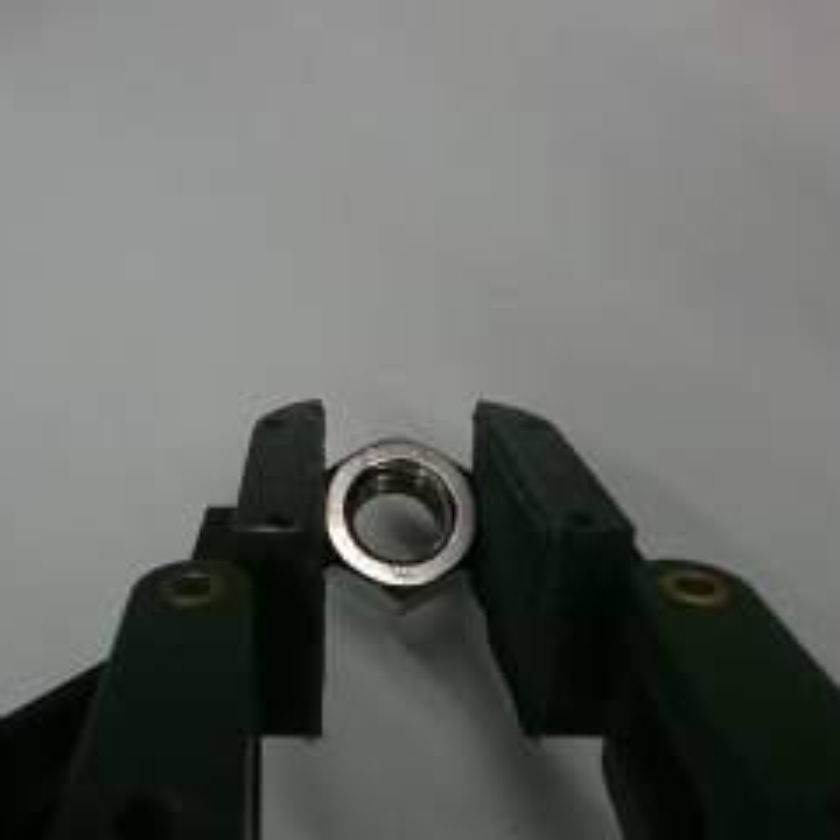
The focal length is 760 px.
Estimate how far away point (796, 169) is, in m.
0.145
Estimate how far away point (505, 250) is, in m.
0.143
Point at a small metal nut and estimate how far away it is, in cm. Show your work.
Location: (400, 467)
Opposite edges: (400, 439), (400, 586)
Size in the image = 586 - 439 = 147 px
Actual size ~ 1.8 cm
Depth = focal length * actual size / size in the image = 760 * 1.8 / 147 = 9.3 cm
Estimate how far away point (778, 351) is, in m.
0.127
